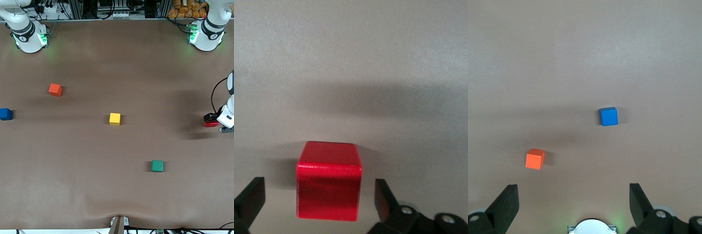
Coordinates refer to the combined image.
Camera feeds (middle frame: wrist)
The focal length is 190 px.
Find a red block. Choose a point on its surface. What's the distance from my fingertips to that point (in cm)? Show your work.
Where the fingertips would meet: at (320, 190), depth ≈ 16.4 cm
Red block: at (328, 187), depth ≈ 14.5 cm
Forward = object depth - fingertip depth = 14.5 - 16.4 = -1.9 cm
Right of the fingertips ≈ 0.8 cm
Down from the fingertips ≈ -1.0 cm
Total distance = sqrt(forward^2 + right^2 + down^2) = sqrt((-1.9)^2 + 0.8^2 + (-1.0)^2) = 2.3 cm
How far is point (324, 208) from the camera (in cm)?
14.9
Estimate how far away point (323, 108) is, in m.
0.181
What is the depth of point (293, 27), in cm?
16.5
